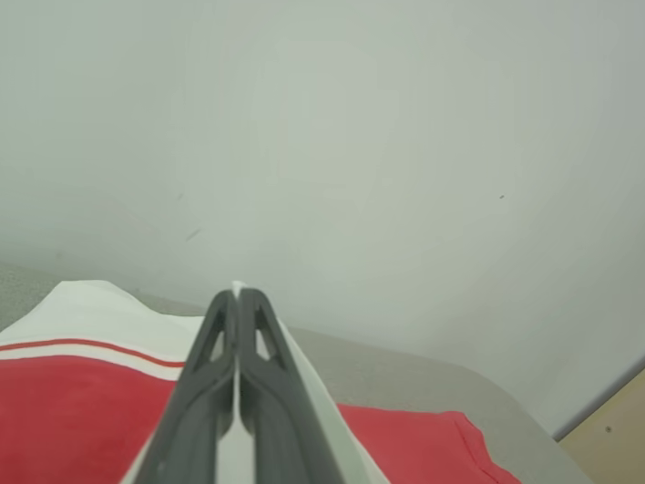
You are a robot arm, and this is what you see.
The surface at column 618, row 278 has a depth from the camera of 89 cm.
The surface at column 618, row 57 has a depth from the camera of 61 cm.
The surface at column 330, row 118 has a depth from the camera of 48 cm.
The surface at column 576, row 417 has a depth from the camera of 119 cm.
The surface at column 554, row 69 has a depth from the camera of 58 cm.
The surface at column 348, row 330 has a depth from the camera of 65 cm.
